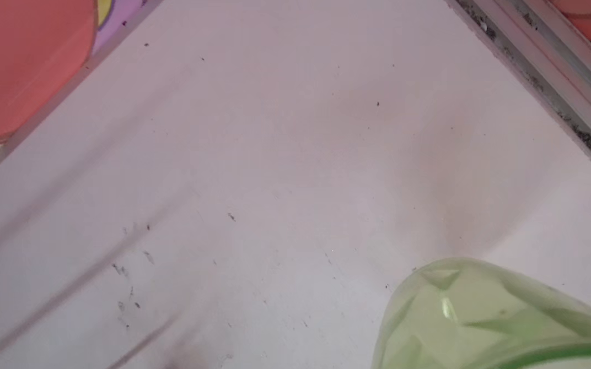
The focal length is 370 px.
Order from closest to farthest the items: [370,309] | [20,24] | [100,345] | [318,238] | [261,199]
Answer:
[370,309] → [318,238] → [261,199] → [100,345] → [20,24]

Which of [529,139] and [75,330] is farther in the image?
[75,330]

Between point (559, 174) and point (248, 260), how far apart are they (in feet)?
0.678

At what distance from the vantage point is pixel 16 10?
1.131 feet

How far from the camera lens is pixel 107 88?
13.90 inches

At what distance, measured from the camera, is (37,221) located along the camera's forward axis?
356mm

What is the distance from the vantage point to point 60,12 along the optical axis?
0.359m

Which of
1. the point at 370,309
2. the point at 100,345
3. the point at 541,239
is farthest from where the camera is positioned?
the point at 100,345

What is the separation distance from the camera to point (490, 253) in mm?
200

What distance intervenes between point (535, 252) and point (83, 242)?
1.097 ft

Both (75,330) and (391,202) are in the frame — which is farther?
(75,330)

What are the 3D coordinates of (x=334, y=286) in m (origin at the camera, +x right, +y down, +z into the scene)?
(0.026, 0.063, 0.237)

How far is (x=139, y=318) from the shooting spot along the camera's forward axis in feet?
0.965

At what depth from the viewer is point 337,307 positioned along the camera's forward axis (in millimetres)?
233

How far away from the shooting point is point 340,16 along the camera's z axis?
0.274m

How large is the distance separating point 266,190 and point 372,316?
0.111 m

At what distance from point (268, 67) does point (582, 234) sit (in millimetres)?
235

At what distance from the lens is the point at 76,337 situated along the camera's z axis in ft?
1.033

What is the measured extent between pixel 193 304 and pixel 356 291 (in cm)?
12.1

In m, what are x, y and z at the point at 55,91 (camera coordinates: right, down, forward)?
(-0.218, -0.079, 0.404)

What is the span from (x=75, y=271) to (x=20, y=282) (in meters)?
0.059

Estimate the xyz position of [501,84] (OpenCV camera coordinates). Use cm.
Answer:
(12.9, -5.9, 21.7)

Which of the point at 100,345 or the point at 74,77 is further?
the point at 74,77
